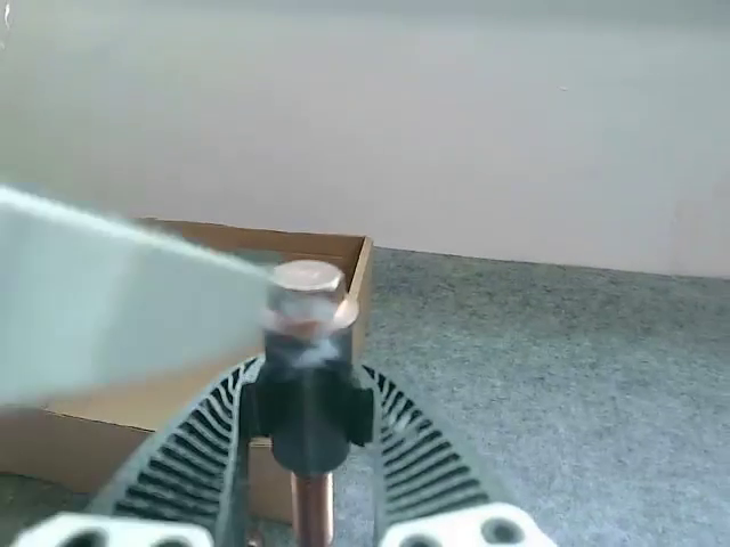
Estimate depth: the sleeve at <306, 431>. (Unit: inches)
4.3 in.

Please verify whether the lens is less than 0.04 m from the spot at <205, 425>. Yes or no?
No.

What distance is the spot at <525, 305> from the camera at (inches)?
16.1 in.

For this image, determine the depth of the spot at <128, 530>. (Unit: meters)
0.070 m.

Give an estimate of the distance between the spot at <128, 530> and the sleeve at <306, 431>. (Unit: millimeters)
44 mm.

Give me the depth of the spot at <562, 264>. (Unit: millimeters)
464 mm.

